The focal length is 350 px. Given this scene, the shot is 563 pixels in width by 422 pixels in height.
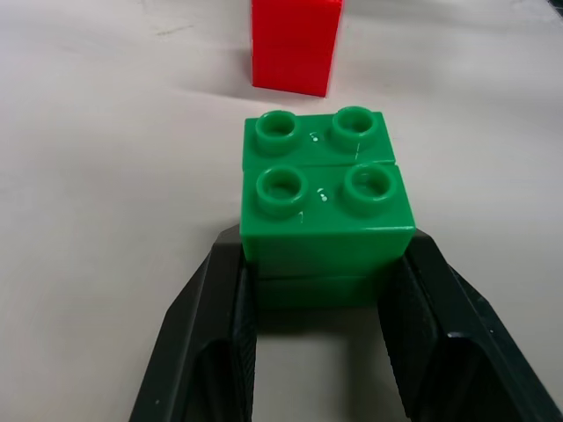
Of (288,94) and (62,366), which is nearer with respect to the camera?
(62,366)

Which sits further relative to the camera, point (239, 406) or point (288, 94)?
point (288, 94)

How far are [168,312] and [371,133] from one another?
0.058m

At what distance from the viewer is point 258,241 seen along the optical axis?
6.9 cm

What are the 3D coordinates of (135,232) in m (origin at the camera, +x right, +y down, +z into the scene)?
(-0.044, 0.006, 0.105)

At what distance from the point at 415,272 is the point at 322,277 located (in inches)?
0.80

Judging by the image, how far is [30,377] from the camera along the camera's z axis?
83 millimetres

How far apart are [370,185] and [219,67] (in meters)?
0.109

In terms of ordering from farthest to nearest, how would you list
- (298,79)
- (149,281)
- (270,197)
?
(298,79) → (149,281) → (270,197)

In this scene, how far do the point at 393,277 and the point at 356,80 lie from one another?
10.4cm

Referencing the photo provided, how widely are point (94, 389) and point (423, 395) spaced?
2.93 inches

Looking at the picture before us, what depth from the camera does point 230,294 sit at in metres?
0.066

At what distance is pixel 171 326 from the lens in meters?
0.063

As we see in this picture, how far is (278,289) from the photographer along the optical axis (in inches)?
3.34

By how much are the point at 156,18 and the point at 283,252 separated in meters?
0.161

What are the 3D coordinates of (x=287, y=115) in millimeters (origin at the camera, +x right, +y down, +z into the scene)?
(1, -23, 82)

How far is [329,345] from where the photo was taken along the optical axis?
0.083 metres

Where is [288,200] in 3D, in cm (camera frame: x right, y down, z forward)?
(0.1, -0.2, 6.8)

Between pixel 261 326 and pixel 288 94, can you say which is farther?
pixel 288 94

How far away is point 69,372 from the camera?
84 mm

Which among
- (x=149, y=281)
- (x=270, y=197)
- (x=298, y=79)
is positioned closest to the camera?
(x=270, y=197)

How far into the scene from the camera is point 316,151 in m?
0.080

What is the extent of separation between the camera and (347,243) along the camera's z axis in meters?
0.070
